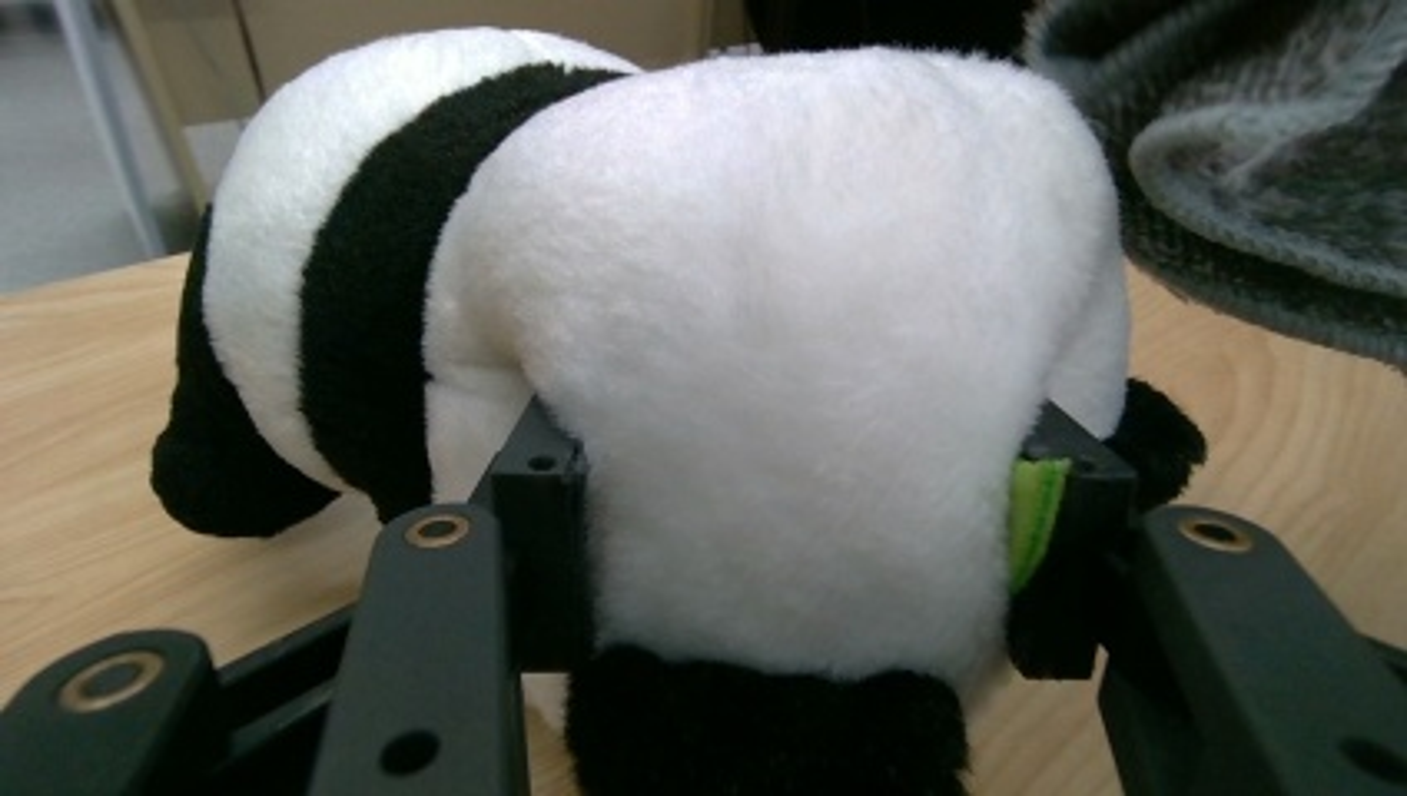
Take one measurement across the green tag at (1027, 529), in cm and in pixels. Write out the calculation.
Actual size ≈ 1.5 cm
Endpoints: (1013, 595), (1043, 462)
Size in the image = √((1043 − 1013)² + (595 − 462)²) = 136 px
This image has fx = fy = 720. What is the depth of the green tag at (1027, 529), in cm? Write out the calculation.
Depth = focal length × actual size ÷ size in the image = 720 × 1.5 ÷ 136 = 7.9 cm
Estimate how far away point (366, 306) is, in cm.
10.2
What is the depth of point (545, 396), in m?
0.081
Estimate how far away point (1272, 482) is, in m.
0.281
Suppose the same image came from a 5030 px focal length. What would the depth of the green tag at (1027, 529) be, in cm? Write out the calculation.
Depth = focal length × actual size ÷ size in the image = 5030 × 1.5 ÷ 136 = 55.5 cm
